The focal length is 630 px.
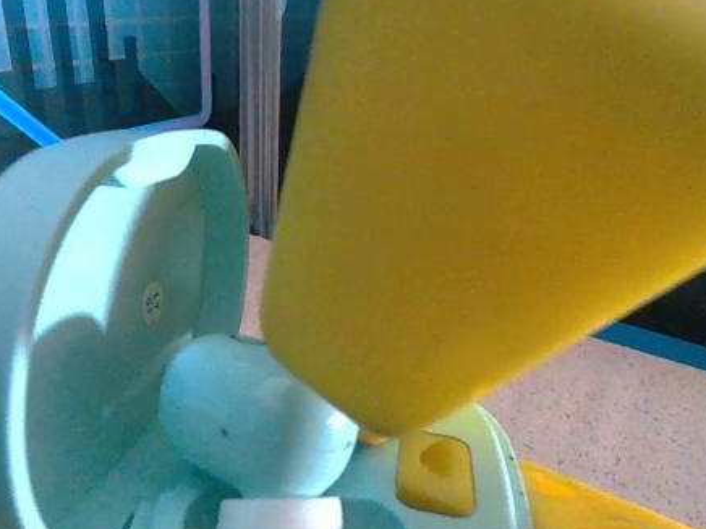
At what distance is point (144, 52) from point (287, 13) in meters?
0.193

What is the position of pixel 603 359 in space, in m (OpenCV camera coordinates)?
(0.235, 0.090, 0.600)

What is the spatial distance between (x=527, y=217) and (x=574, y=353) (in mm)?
612

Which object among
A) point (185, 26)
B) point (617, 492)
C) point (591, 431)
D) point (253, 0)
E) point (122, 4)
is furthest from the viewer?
point (253, 0)

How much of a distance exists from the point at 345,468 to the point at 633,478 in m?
0.457

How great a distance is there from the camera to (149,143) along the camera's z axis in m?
0.059

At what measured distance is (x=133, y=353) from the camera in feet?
0.254

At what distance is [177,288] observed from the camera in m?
0.086

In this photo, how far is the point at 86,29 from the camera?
594mm

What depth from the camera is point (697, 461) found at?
477 mm

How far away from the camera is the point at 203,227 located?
0.288 feet

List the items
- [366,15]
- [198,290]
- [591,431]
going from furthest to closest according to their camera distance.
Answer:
[591,431] → [198,290] → [366,15]

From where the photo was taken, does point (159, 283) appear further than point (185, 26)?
No

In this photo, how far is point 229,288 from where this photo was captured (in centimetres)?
9.4

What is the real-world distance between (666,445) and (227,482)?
0.512 metres

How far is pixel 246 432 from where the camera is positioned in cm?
5.8

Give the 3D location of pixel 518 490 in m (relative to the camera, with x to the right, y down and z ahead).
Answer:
(0.018, 0.025, 0.069)

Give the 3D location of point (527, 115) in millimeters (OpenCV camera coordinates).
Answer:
(10, -8, 35)

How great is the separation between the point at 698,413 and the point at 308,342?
22.76 inches

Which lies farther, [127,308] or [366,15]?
[127,308]

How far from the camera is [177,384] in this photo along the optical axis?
6.3cm
